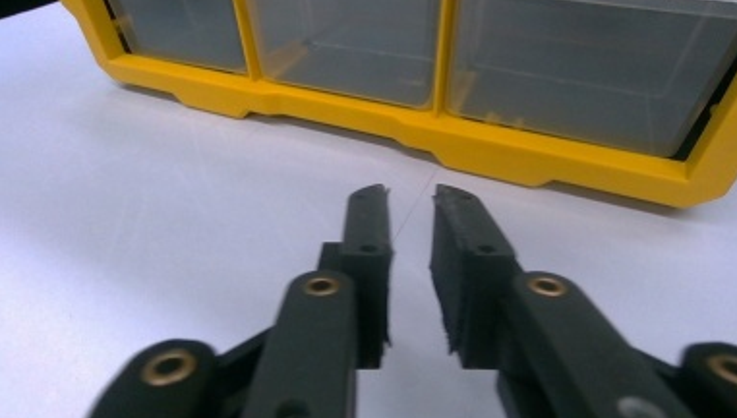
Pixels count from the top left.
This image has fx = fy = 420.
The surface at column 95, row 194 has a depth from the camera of 9 in.
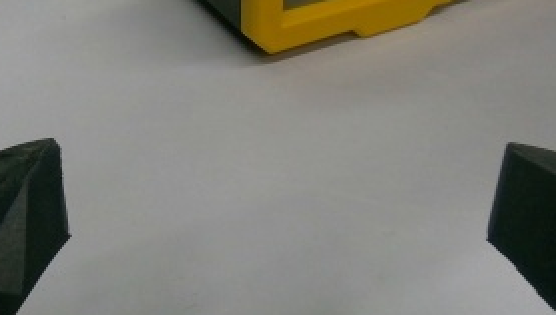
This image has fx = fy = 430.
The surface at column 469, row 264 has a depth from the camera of 6 in.
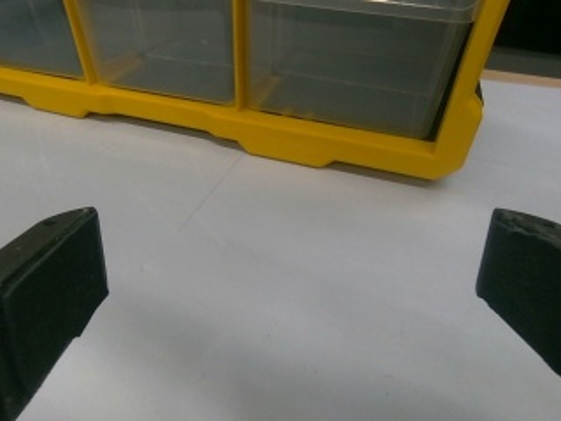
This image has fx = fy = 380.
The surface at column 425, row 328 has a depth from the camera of 6 in.
